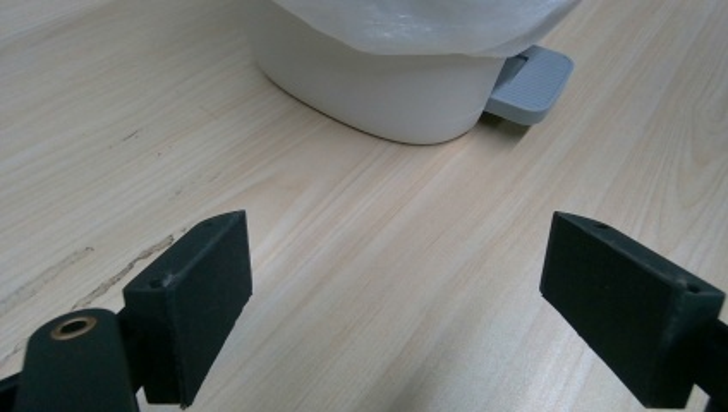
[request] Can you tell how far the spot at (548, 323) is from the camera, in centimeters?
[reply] 16.4 centimeters.
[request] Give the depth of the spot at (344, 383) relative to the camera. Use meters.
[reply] Looks like 0.147 meters.
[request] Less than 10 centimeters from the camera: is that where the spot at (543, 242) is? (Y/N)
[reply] N
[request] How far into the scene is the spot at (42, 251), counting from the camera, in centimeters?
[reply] Maybe 17.4 centimeters.
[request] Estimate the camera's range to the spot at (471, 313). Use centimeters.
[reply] Estimated at 16.5 centimeters.
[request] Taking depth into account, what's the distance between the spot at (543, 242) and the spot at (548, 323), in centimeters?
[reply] I get 4.2 centimeters.
